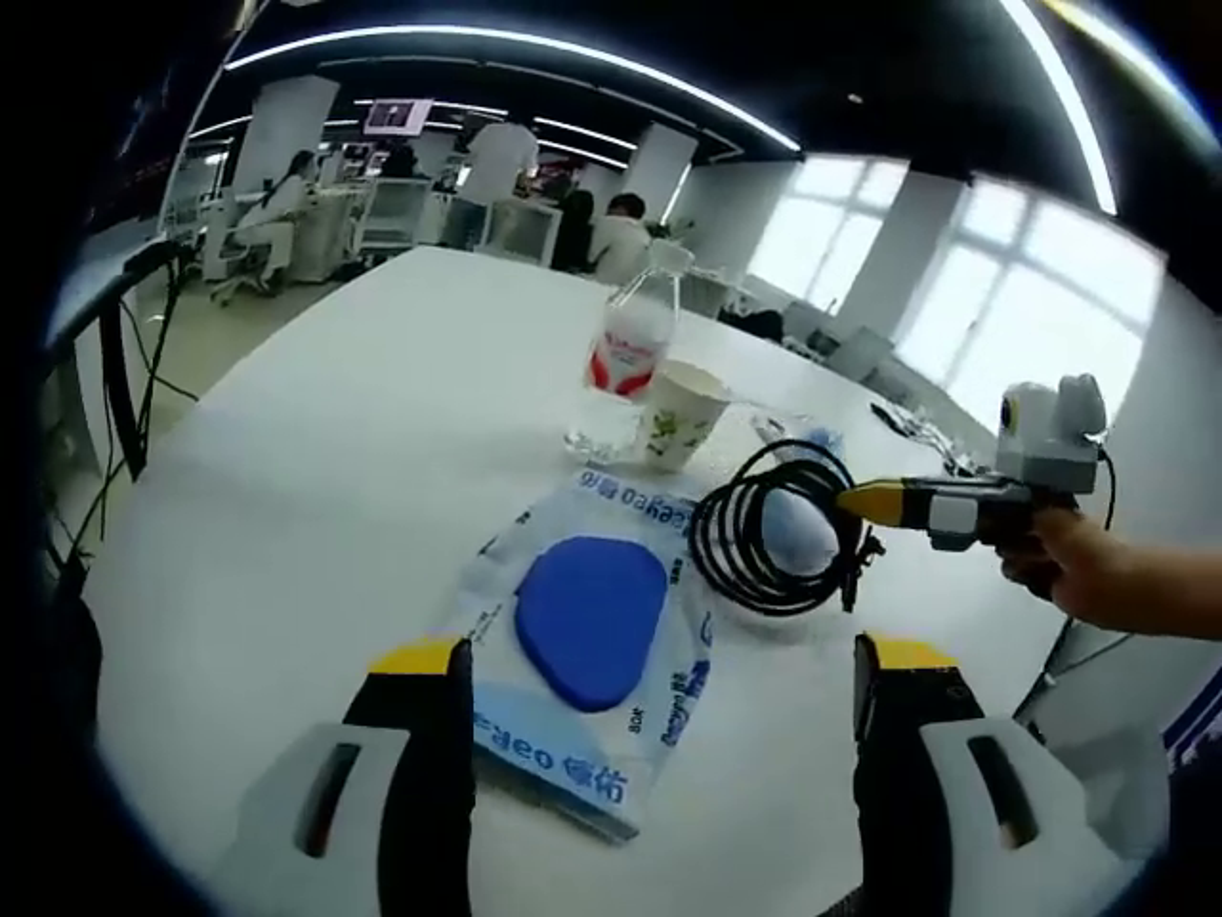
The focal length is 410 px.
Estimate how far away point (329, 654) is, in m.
0.124
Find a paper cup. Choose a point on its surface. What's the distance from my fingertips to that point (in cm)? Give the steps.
Where the fingertips would meet: pixel (643, 628), depth ≈ 12.4 cm
Paper cup: pixel (684, 402), depth ≈ 31.1 cm
Ahead = object depth - fingertip depth = 31.1 - 12.4 = 18.7 cm
Right of the fingertips ≈ 2.8 cm
Down from the fingertips ≈ -10.5 cm
Total distance = √(ahead² + right² + down²) = √(18.7² + 2.8² + (-10.5)²) = 21.6 cm
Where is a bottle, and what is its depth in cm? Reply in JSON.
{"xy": [634, 335], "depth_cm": 26.2}
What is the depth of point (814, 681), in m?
0.221
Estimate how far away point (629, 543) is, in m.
0.246
